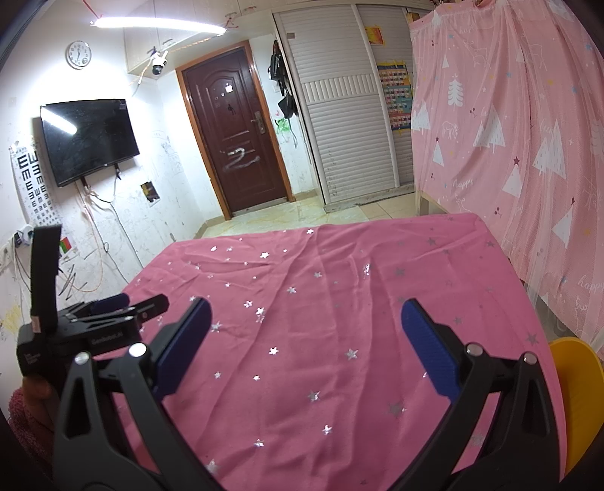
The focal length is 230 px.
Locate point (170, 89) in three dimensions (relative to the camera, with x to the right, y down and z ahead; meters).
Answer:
(-1.605, -1.749, 1.974)

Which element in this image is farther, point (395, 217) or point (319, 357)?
point (395, 217)

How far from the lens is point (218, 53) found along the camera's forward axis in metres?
1.852

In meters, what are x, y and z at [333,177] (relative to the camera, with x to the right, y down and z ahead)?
(0.250, -0.557, 2.091)

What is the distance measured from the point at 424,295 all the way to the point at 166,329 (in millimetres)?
196

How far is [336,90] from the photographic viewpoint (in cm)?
170.3

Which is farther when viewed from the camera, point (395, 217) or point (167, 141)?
point (167, 141)

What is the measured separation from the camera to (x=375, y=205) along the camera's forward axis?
84.20 inches

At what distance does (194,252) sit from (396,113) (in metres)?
2.170

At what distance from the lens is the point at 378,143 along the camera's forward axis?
1.955 metres

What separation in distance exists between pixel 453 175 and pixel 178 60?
276.5 cm

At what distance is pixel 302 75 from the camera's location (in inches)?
64.08

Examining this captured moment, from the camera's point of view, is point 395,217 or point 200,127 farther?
point 200,127

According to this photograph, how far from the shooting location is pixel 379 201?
85.67 inches

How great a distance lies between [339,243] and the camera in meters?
0.294

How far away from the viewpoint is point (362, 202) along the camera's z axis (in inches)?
86.84

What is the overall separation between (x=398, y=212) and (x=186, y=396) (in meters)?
2.015
